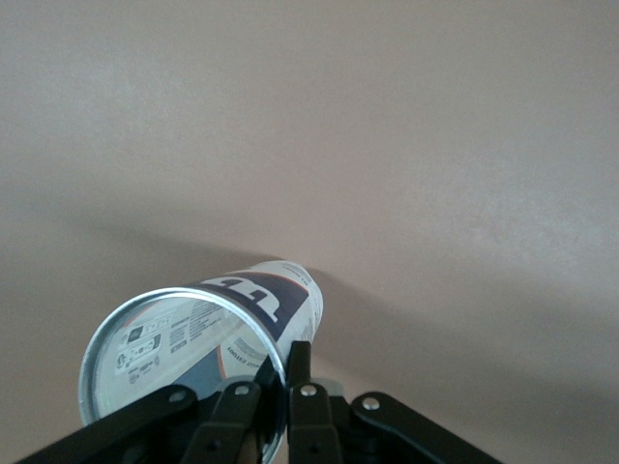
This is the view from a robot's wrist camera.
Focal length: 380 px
line length the surface at [374, 215] to the surface at [47, 197] ... 30.9 cm
nearer of the surface at [235, 394] and the surface at [47, 197] ... the surface at [235, 394]
the surface at [117, 232] depth (from camera) ... 35.2 cm
the surface at [213, 42] distance to camera ... 33.7 cm
the surface at [515, 301] z distance from camera ... 34.2 cm
distance camera to the surface at [97, 302] ... 35.8 cm
depth at the surface at [374, 215] ... 34.2 cm
